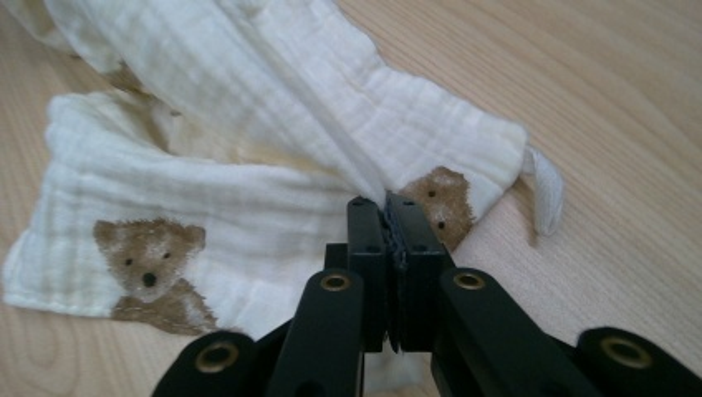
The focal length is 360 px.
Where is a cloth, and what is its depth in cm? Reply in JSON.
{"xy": [269, 124], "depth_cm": 12.3}
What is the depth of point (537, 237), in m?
0.127
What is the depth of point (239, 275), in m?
0.113
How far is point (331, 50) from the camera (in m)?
0.165
